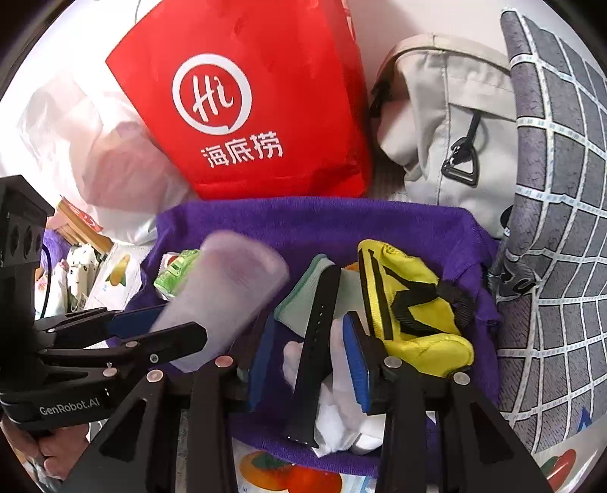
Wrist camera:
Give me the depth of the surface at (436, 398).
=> Close to 0.062m.
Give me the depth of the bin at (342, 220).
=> Close to 0.213m.
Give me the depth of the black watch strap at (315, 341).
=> Close to 0.150m.
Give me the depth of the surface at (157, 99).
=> Close to 0.157m.
